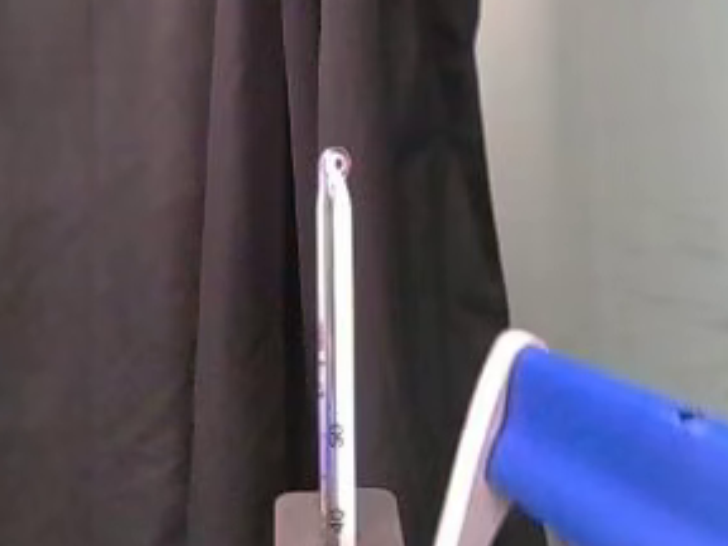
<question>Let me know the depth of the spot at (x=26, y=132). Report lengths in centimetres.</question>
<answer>117.6</answer>
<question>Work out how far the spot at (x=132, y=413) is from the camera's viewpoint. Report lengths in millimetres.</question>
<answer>1152</answer>
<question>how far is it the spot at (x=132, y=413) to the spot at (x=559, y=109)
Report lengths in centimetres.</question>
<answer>62.0</answer>
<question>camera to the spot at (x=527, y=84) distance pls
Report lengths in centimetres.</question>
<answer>128.1</answer>
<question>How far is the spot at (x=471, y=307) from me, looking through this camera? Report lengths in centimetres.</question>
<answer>104.1</answer>
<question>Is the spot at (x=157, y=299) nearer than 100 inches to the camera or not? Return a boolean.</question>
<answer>true</answer>
